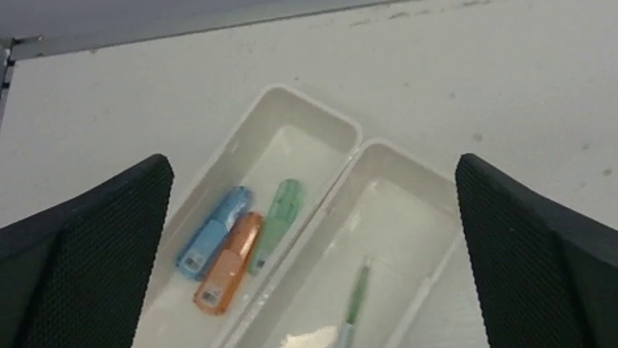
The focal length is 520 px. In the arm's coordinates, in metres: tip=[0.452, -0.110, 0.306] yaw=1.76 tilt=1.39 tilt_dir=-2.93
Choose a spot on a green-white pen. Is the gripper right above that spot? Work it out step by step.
Green-white pen: at (344, 344)
Where the gripper would land: (364, 329)
Error right in the picture ≈ -0.014 m
Error up in the picture ≈ -0.011 m
Picture right, in the arm's axes = (cos(yaw), sin(yaw)) = (cos(1.76), sin(1.76)) = (-0.188, 0.982)
Picture up, in the arm's axes = (-sin(yaw), cos(yaw)) = (-0.982, -0.188)
Move = error right × picture right + error up × picture up = -0.014 × (-0.188, 0.982) + (-0.011) × (-0.982, -0.188) = (0.013, -0.012) m
Goal = tip + move = (0.452, -0.110) + (0.013, -0.012) = (0.465, -0.122) m
Distance to move = √(0.013² + (-0.012)²) = 0.018 m
Lined up (within 0.02 m)? 0.018 < 0.02, so yes
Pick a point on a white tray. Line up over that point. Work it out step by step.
White tray: at (390, 210)
Where the gripper would land: (364, 329)
Error right in the picture ≈ 0.026 m
Error up in the picture ≈ 0.092 m
Picture right, in the arm's axes = (cos(yaw), sin(yaw)) = (cos(1.76), sin(1.76)) = (-0.188, 0.982)
Picture up, in the arm's axes = (-sin(yaw), cos(yaw)) = (-0.982, -0.188)
Move = error right × picture right + error up × picture up = 0.026 × (-0.188, 0.982) + 0.092 × (-0.982, -0.188) = (-0.095, 0.008) m
Goal = tip + move = (0.452, -0.110) + (-0.095, 0.008) = (0.357, -0.102) m
Distance to move = √((-0.095)² + 0.008²) = 0.095 m
Already lined up (within 0.02 m)? 0.095 ≥ 0.02, so no
